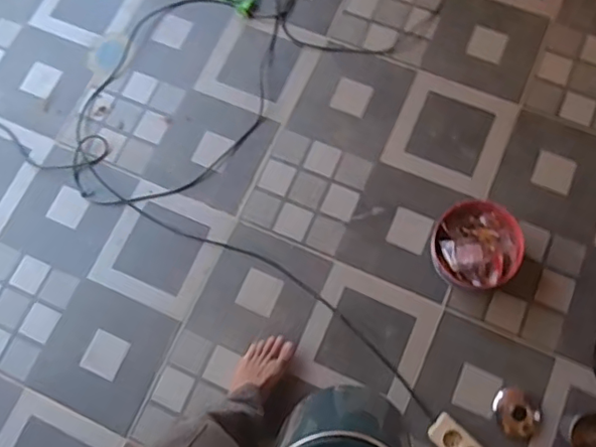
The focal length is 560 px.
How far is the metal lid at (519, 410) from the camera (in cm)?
112.7
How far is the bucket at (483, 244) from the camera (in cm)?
118.4
